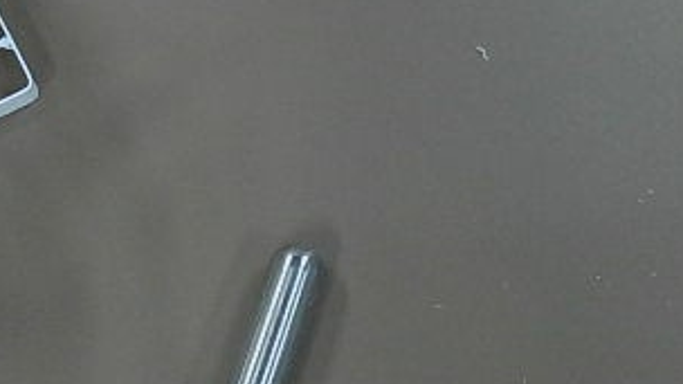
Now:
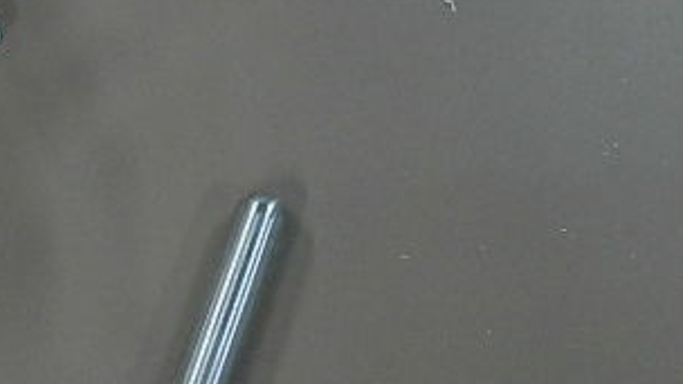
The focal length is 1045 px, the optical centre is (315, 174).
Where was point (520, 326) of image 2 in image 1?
[555, 375]
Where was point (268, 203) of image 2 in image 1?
[302, 255]
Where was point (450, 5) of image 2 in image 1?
[482, 52]
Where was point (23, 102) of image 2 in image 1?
[61, 156]
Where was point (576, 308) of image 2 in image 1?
[612, 356]
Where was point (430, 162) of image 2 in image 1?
[463, 210]
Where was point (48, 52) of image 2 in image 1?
[85, 106]
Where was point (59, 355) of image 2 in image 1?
out of view
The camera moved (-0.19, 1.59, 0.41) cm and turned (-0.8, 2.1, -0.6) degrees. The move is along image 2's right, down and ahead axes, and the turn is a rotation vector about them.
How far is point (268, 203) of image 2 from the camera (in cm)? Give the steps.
In image 1: (302, 255)
Lens distortion: small
Corrected for the turn = (302, 255) rotated by (0.8, -2.1, 0.6) degrees = (263, 240)
Parallax in y = 240 - 203 = 37 px
Pixels from centre = 240 - 174 = 66 px
Depth = (focal length * move down - pixels from centre * move ahead) / parallax = (1045 * 1.59 - 66 * 0.41) / 37 = (1661.55 - 27.06) / 37 = 1634.49 / 37 = 44.2 cm
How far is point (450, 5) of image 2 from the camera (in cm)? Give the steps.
In image 1: (482, 52)
Lens distortion: small
Corrected for the turn = (482, 52) rotated by (0.8, -2.1, 0.6) degrees = (445, 39)
Parallax in y = 39 - 5 = 34 px
Pixels from centre = 39 - 174 = -135 px
Depth = (focal length * move down - pixels from centre * move ahead) / parallax = (1045 * 1.59 - (-135) * 0.41) / 34 = (1661.55 - (-55.35)) / 34 = 1716.9 / 34 = 50.5 cm
